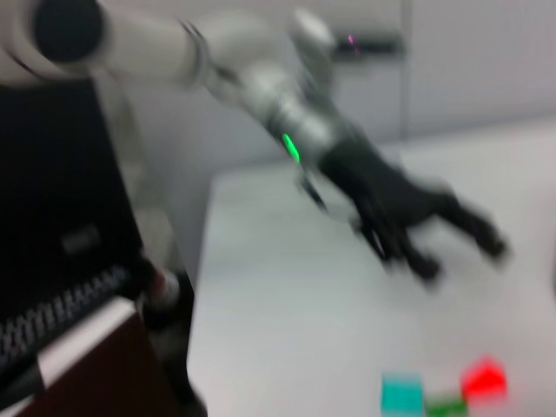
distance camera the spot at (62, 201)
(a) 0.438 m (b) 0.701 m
(b)
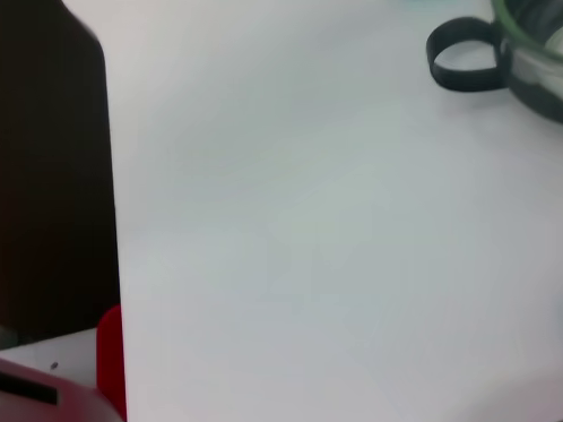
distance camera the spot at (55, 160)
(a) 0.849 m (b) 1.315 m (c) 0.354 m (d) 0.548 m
(a)
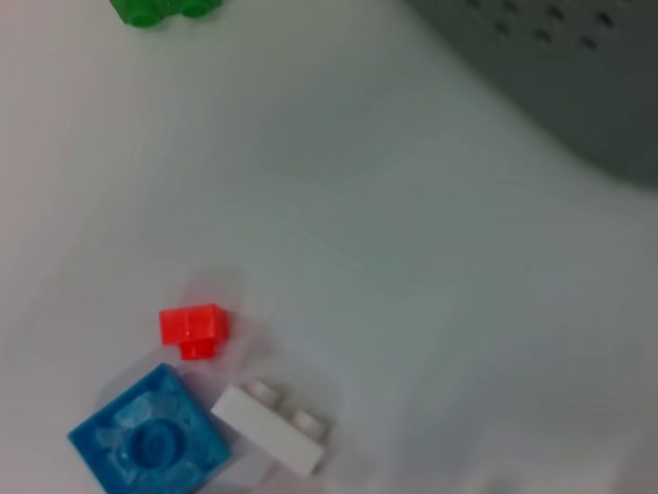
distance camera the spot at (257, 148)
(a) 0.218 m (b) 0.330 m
(a)
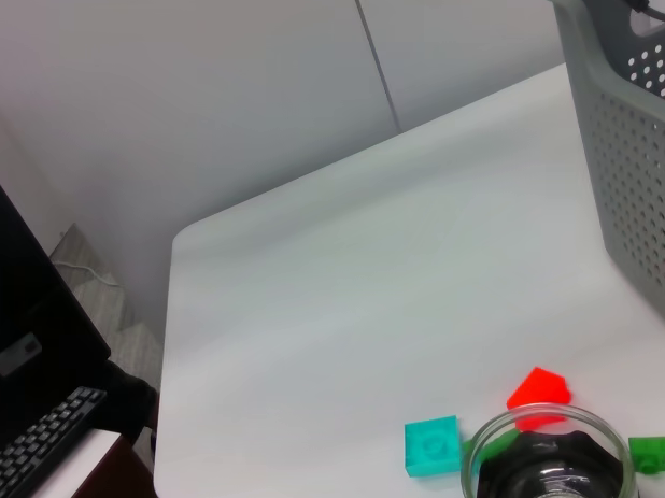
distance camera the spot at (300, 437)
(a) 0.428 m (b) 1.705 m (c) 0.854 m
(a)
